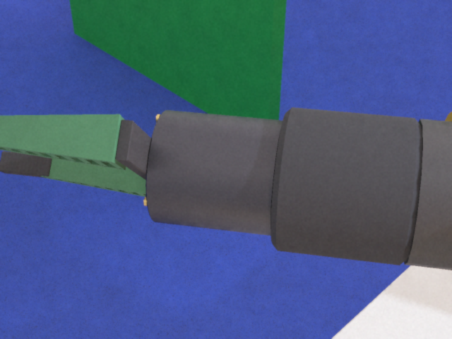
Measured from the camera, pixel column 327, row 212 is 0.3 m away.
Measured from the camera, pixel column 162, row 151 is 0.4 m away.
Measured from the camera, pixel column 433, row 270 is 0.7 m away.
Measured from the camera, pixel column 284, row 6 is 1.6 m away.
